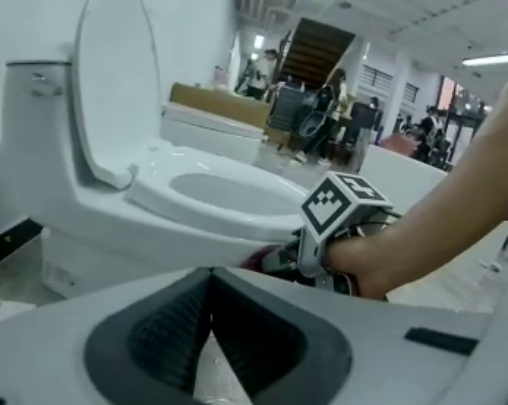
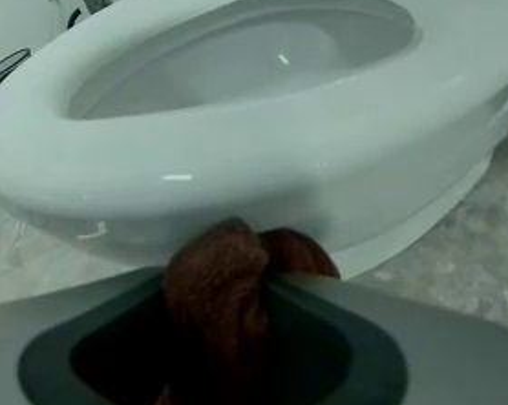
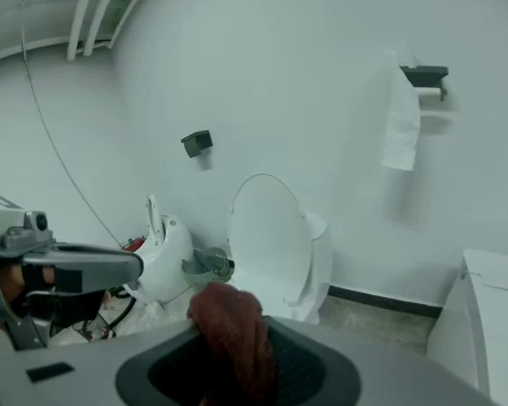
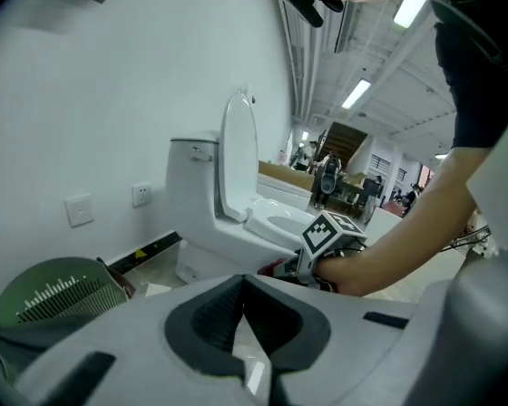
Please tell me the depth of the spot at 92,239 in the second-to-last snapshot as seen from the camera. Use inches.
about 49.9 inches
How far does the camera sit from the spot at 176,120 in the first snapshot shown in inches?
about 43.9 inches
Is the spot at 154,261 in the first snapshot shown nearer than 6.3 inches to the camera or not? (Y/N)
N
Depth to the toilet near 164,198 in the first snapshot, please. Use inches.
about 13.2 inches
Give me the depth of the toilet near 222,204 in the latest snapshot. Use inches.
about 15.4 inches
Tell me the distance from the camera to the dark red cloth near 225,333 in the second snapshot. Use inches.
about 3.8 inches
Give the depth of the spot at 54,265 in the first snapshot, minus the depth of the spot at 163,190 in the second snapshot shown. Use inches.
14.2 inches
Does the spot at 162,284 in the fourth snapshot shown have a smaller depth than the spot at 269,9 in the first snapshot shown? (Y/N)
Y
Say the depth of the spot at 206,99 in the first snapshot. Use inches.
about 64.0 inches
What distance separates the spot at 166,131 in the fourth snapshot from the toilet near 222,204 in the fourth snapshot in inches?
about 17.5 inches
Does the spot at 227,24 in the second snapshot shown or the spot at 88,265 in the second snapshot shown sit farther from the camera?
the spot at 88,265 in the second snapshot shown
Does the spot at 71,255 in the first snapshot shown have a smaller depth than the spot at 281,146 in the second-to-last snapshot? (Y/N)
Y
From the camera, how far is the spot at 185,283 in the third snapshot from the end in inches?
about 3.7 inches
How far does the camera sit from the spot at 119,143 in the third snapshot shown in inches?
about 60.4 inches
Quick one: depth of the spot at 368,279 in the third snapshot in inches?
about 31.0 inches
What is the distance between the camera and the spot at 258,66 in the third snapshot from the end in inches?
about 13.7 inches
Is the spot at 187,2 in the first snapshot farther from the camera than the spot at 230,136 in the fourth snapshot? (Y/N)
Y
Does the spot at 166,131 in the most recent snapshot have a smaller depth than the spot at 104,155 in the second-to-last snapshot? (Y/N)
Y
